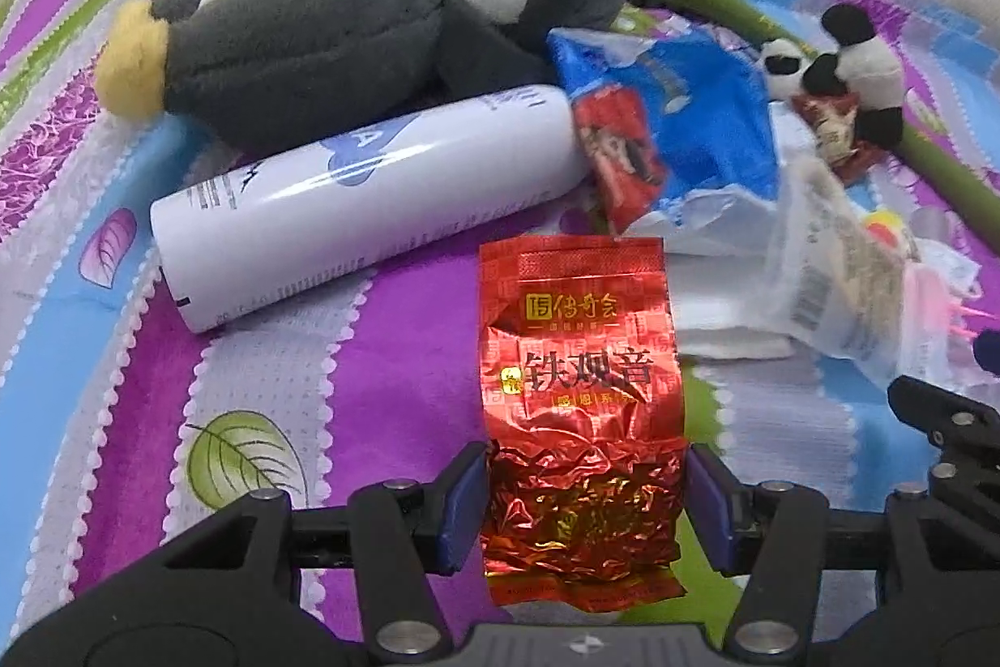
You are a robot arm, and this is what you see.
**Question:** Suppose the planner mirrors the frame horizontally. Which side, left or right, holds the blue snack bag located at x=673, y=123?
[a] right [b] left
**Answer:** [b] left

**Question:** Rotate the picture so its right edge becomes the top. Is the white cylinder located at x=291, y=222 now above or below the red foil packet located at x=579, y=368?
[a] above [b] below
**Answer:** [b] below

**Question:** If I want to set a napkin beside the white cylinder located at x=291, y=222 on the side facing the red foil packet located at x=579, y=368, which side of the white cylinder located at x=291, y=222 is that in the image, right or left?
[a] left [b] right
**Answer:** [b] right

